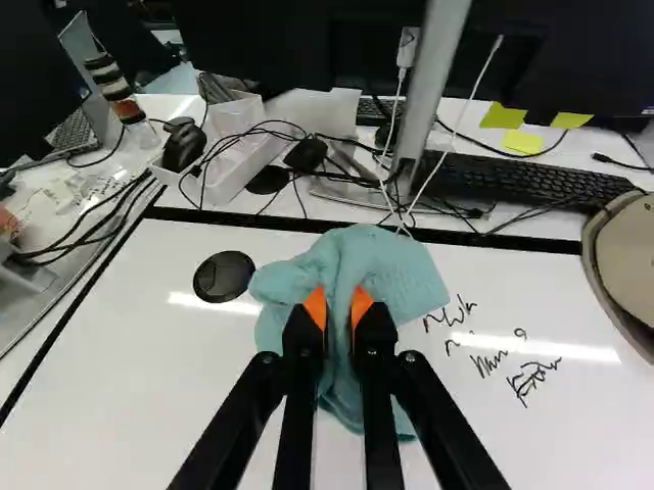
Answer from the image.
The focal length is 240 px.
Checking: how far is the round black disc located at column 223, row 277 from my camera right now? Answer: Estimated at 14.2 inches.
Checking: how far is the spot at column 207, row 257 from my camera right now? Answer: Estimated at 15.1 inches.
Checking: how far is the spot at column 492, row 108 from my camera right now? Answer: Estimated at 16.4 inches.
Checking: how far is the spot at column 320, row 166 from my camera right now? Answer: Estimated at 19.3 inches.
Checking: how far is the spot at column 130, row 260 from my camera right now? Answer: Estimated at 14.9 inches.
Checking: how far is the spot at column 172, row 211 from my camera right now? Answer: Estimated at 17.3 inches.
